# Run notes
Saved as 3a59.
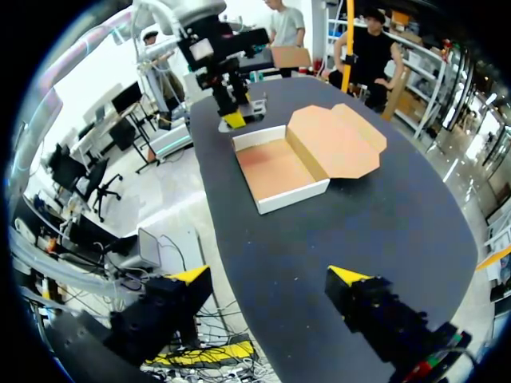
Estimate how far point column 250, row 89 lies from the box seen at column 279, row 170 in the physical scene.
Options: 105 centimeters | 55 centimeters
55 centimeters
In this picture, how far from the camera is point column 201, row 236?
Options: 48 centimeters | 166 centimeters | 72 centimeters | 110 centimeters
110 centimeters
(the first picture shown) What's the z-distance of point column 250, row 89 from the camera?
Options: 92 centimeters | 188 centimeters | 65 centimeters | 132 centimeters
65 centimeters
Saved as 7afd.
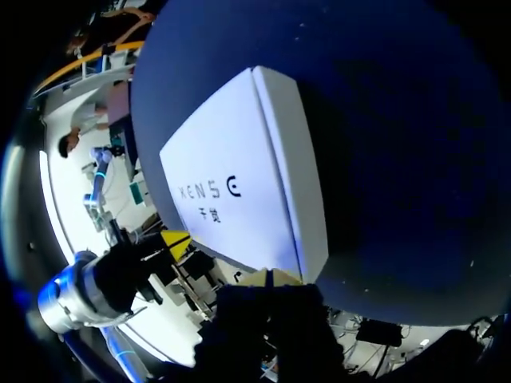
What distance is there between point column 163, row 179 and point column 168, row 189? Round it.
3 centimeters.
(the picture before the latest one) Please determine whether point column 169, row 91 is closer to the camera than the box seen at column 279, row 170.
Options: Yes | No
No
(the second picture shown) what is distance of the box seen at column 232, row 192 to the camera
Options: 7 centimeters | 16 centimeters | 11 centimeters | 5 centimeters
11 centimeters
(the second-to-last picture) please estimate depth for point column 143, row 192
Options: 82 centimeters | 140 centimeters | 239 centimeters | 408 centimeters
140 centimeters
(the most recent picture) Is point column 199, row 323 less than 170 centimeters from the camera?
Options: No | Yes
No
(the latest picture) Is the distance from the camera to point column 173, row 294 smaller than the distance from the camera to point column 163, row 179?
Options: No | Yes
No
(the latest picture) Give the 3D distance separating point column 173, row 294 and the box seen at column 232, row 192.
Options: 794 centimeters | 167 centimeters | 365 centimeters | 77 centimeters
365 centimeters
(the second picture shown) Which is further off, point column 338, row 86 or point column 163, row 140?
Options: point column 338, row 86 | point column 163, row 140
point column 163, row 140
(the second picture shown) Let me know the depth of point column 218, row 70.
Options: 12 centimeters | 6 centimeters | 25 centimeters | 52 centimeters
12 centimeters
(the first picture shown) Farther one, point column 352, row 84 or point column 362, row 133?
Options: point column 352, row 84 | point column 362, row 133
point column 352, row 84
